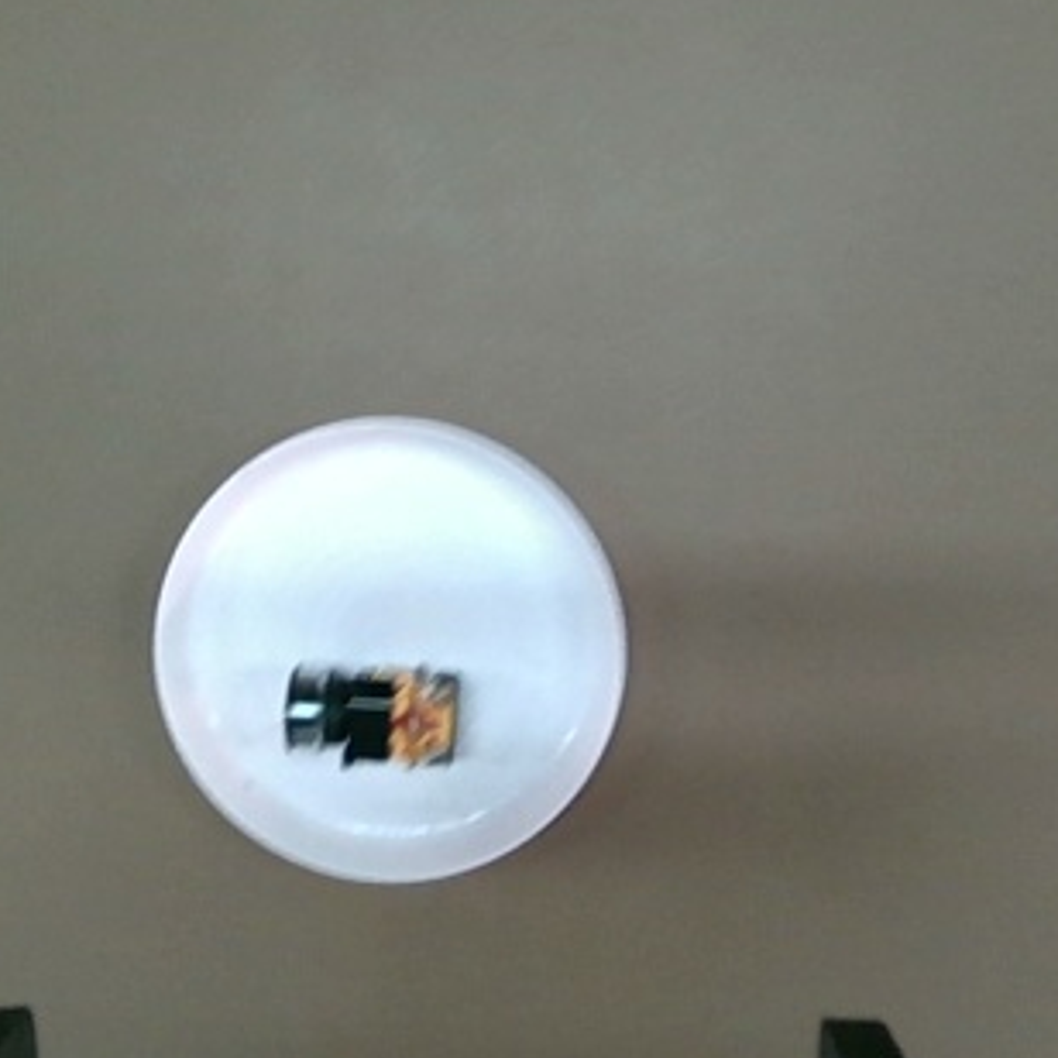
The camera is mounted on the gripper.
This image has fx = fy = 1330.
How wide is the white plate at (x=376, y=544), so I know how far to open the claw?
Looks like 7.2 inches.
